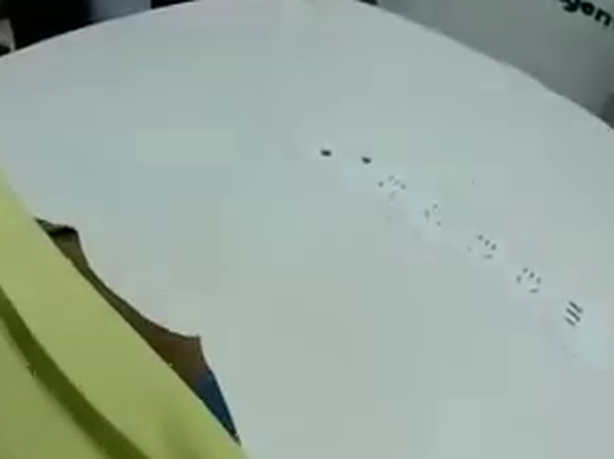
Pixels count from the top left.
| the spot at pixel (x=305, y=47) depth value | 57 centimetres |
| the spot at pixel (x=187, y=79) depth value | 44 centimetres |
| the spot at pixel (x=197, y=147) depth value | 35 centimetres |
